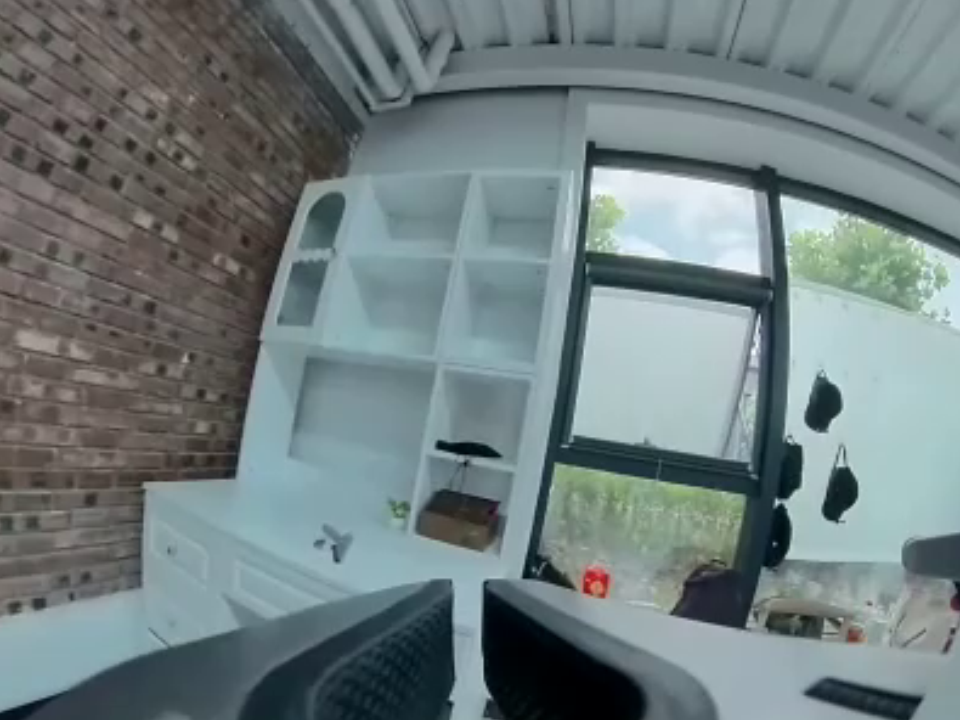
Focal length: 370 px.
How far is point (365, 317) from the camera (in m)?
1.316
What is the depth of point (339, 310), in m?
1.160
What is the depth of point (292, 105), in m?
1.169
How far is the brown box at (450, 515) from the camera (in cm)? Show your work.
Real size ≈ 21.1 cm
Edge pixels: (423, 508), (498, 529)
Size in the image = √((498 − 423)² + (529 − 508)²) = 78 px
Depth = focal length × real size / size in the image = 370 × 21.1 / 78 = 100.1 cm
